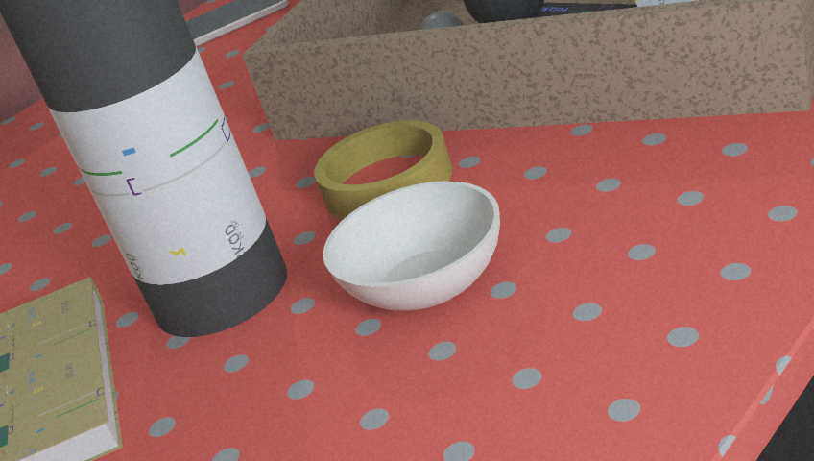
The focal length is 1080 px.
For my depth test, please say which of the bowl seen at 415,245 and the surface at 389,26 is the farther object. the surface at 389,26
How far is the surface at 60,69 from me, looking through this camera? 0.556m
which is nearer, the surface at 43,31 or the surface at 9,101 the surface at 43,31
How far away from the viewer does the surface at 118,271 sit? 0.742m
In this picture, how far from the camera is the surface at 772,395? 0.485m
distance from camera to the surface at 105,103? 0.564m
